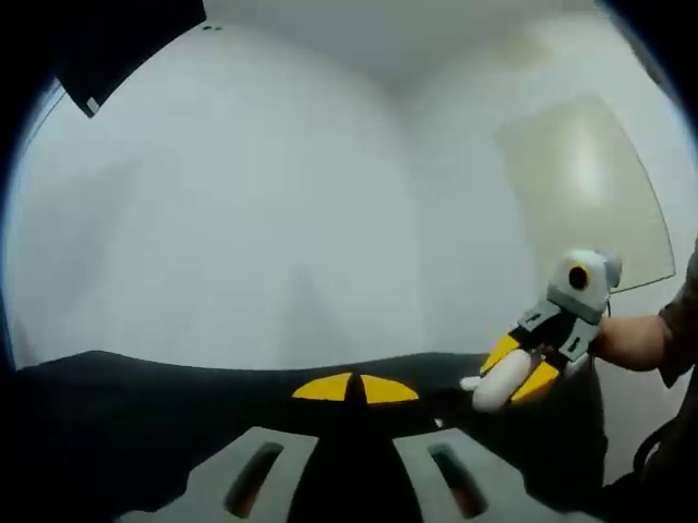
Question: Please report the distance between the lens and the point at (291,78). Tell me briefly.
Answer: Along the camera's viewing axis, the point at (291,78) is 796 millimetres out.

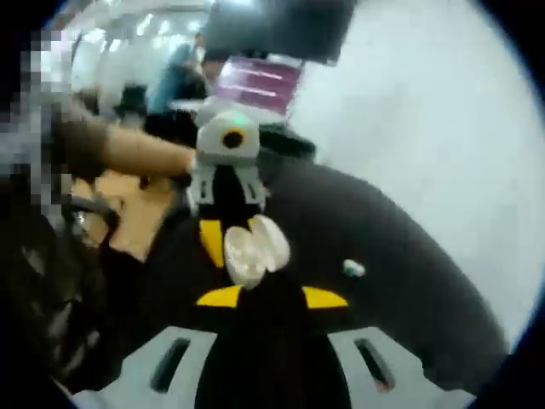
Question: Please report the distance between the lens and the point at (187,288). Tell me briefly.
Answer: Along the camera's viewing axis, the point at (187,288) is 131 millimetres out.

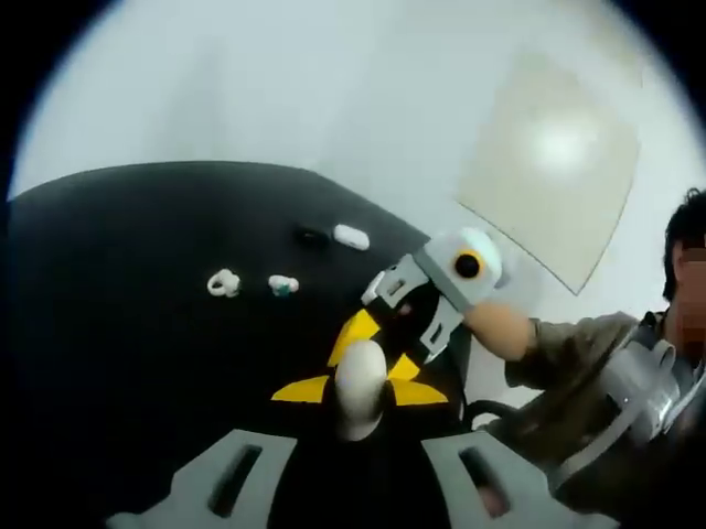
Question: Please report the distance between the lens and the point at (320,218). Tell me briefly.
Answer: Along the camera's viewing axis, the point at (320,218) is 409 millimetres out.

